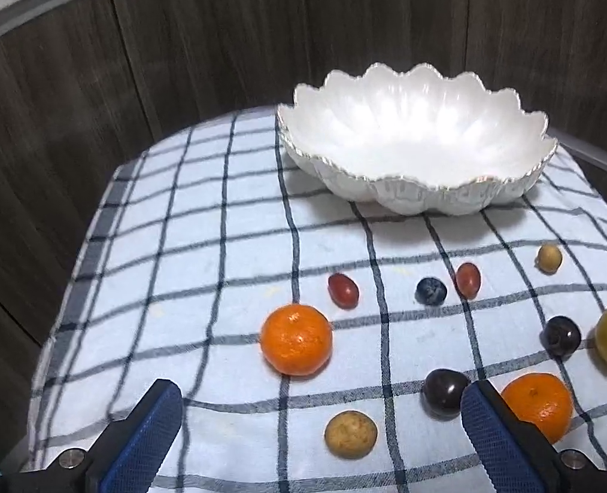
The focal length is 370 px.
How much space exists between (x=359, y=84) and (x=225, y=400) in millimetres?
399

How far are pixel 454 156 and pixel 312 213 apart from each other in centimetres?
18.2

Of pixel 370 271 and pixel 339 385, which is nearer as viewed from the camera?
pixel 339 385

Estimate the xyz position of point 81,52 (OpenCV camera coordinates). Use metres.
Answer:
(-0.342, -0.307, 0.434)

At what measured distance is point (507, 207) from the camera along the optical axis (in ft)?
1.03

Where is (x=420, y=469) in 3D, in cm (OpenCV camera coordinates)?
(6.2, 11.9, 16.4)

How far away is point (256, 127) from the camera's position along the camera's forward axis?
484 millimetres

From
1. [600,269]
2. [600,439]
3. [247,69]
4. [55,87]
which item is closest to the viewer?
[600,439]

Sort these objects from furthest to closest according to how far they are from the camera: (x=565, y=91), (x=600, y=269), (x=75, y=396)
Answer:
1. (x=565, y=91)
2. (x=600, y=269)
3. (x=75, y=396)

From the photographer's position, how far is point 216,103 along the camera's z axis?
2.248 ft

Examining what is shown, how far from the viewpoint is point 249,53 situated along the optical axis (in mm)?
687

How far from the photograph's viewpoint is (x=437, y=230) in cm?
30.4

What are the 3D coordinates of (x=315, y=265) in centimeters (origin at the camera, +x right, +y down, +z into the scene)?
(1.0, 1.5, 28.8)

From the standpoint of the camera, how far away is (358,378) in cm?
21.3

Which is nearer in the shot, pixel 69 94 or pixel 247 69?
pixel 69 94

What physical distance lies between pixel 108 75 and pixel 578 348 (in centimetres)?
68.3

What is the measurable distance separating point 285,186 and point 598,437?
349 millimetres

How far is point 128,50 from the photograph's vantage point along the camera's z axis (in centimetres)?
49.6

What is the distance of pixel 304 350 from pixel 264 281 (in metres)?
0.09

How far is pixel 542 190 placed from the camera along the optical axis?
328mm

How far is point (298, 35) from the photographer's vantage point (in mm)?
761

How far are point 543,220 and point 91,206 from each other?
2.145 feet

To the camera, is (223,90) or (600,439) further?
(223,90)
